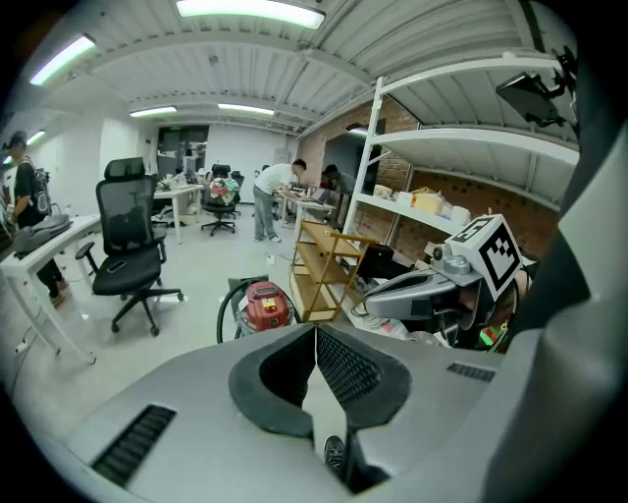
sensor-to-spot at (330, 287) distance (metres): 1.40
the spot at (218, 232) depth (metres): 2.44
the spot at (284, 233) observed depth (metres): 3.02
